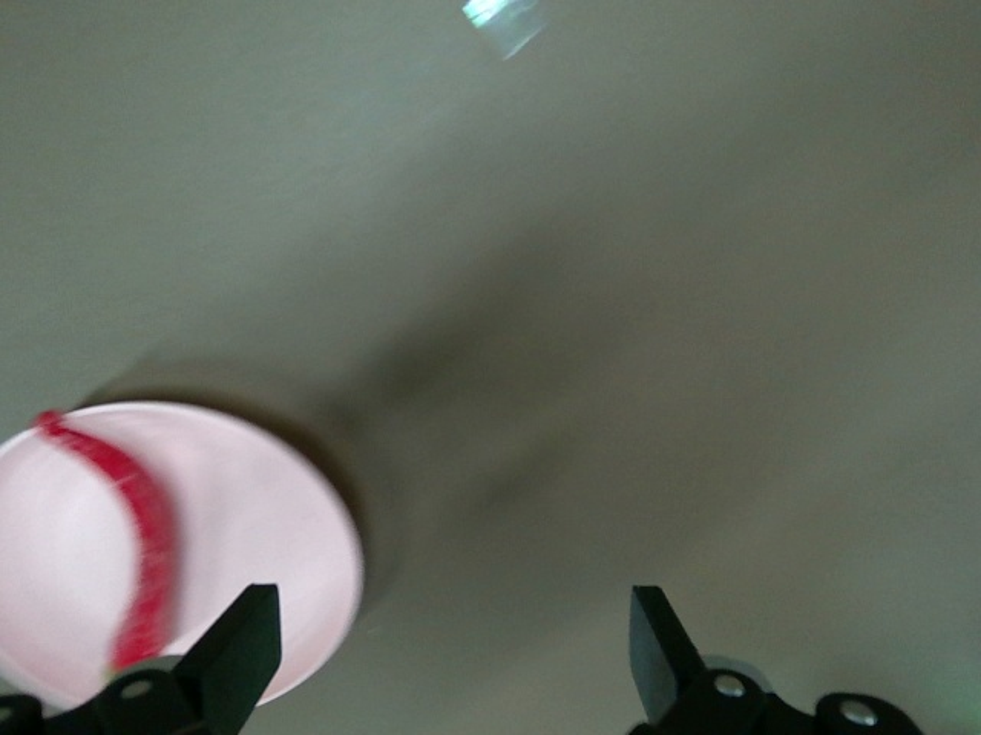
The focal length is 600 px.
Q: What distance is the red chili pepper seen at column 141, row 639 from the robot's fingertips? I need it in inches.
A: 9.9 in
